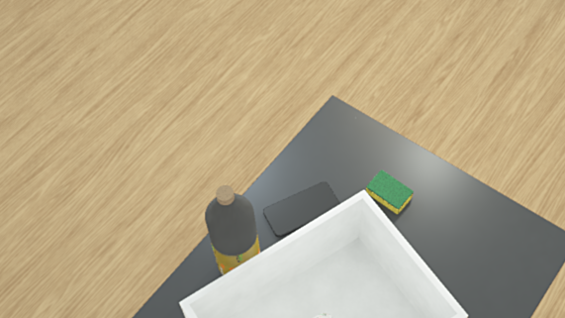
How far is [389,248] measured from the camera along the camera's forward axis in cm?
141.6

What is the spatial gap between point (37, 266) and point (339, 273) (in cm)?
123.7

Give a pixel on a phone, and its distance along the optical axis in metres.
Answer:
(300, 209), 1.582 metres

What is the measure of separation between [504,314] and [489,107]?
129.9 centimetres

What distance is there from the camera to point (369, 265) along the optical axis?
151.3cm

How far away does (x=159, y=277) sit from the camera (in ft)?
7.635

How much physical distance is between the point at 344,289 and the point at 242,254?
0.243m

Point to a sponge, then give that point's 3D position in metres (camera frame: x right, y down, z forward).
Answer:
(389, 191), at (0.226, 0.069, 1.576)

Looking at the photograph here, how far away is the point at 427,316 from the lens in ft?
4.654

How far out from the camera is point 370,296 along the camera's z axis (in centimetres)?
147.8

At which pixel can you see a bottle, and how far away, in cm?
(232,229), 129.8 cm

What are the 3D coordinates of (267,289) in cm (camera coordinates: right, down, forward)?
(-2.9, 25.7, 147.1)

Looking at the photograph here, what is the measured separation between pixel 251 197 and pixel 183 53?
4.337 ft

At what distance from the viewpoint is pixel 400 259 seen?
139.4 centimetres

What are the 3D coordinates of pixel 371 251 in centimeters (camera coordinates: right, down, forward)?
(18.1, 18.7, 151.9)

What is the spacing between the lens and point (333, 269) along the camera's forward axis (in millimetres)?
1512

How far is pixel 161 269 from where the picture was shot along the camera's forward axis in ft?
7.681
